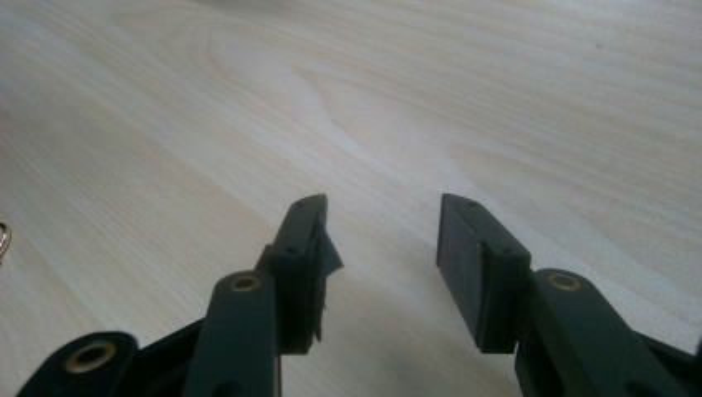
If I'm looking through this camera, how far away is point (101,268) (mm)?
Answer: 171mm.
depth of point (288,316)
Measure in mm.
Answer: 74mm.
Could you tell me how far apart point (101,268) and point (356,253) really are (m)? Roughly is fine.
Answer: 0.13m.
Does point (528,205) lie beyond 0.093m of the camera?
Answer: Yes.
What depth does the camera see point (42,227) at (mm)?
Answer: 191mm.
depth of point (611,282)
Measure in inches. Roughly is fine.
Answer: 5in.
